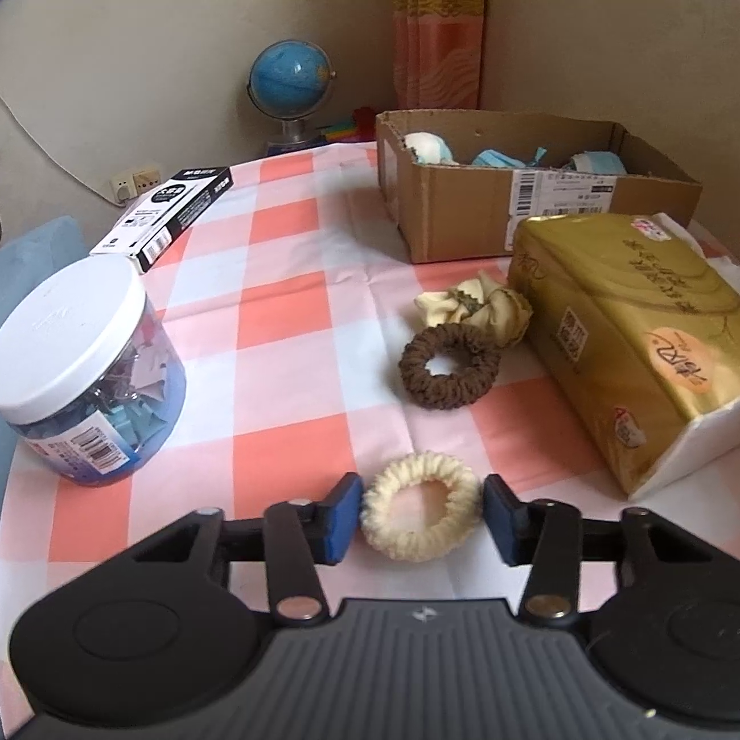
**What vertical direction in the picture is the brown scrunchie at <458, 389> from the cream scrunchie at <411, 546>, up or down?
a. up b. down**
a. up

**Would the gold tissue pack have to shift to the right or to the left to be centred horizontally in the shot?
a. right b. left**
b. left

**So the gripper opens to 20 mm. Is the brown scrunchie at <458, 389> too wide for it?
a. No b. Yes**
b. Yes

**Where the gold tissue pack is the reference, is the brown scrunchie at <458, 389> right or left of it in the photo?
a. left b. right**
a. left

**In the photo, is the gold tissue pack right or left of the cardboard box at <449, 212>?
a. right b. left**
a. right

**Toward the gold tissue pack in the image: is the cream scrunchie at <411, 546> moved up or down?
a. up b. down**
a. up

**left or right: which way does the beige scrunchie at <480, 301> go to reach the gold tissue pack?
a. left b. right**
b. right

